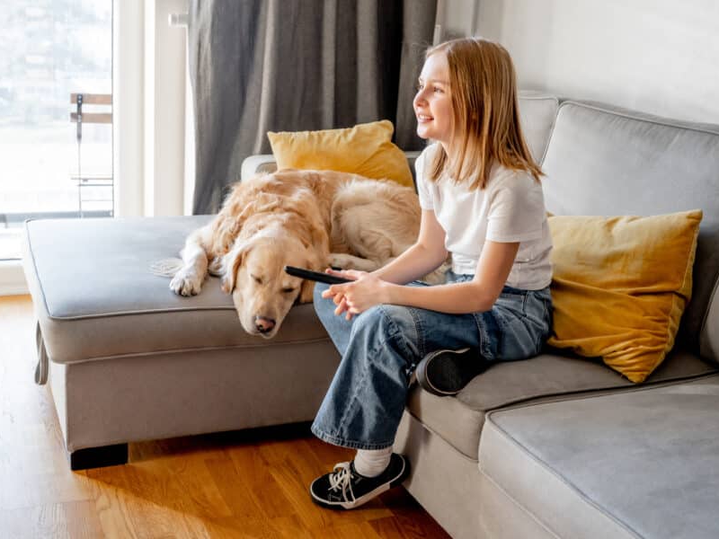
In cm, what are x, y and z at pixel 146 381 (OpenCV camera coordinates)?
(-56, 29, 223)

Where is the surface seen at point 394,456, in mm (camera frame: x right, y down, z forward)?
(83, 449, 2045)

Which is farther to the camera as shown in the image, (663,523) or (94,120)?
(94,120)

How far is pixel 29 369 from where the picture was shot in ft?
9.22

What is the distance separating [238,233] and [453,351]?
913 mm

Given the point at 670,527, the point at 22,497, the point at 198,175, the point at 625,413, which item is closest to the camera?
the point at 670,527

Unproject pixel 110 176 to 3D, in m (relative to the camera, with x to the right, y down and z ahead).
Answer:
(-1.11, -0.42, 3.81)

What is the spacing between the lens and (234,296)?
228 centimetres

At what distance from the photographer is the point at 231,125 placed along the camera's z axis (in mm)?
3474

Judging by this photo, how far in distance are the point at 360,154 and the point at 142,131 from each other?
1162mm

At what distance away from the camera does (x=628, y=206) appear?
2233 millimetres

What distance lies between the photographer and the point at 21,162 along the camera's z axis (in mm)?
3651

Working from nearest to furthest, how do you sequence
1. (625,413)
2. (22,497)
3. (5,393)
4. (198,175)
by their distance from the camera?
(625,413), (22,497), (5,393), (198,175)

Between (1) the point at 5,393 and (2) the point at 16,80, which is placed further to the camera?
(2) the point at 16,80

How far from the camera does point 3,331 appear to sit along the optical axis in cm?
312

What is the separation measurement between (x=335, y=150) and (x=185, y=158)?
856mm

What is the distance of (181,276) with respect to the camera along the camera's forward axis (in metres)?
2.29

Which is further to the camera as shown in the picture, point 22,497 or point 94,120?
point 94,120

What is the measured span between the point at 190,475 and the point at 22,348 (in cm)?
107

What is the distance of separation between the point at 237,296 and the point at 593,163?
1050 mm

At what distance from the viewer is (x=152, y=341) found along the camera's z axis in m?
2.17

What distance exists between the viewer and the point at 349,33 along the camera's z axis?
3.57 m

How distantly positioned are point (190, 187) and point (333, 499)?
1.89m
